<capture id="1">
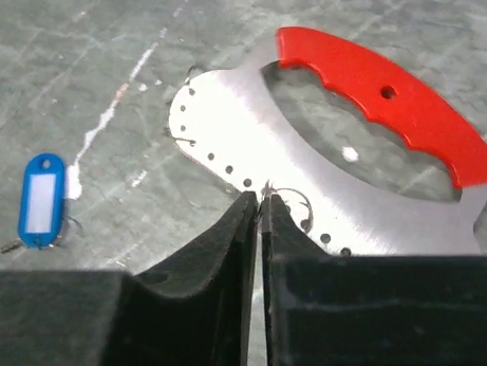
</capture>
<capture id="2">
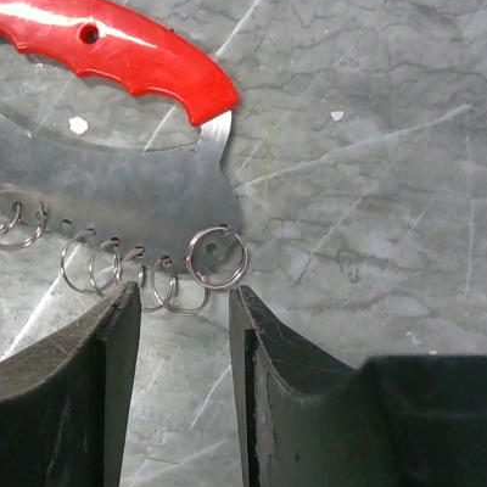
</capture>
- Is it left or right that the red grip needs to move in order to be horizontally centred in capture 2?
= right
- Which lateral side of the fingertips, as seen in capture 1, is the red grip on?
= right
